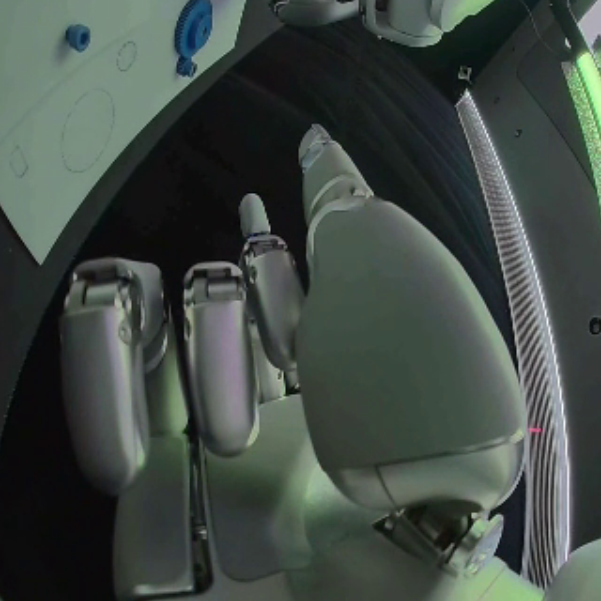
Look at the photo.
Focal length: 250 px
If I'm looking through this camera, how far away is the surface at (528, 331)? 41.7 inches
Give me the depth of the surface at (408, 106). 57.8 inches
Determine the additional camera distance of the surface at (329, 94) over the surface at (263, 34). 20.6 inches
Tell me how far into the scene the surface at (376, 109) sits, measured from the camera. 45.8 inches
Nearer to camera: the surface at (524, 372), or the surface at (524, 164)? The surface at (524, 372)
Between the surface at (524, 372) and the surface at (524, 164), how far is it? 51.7 inches
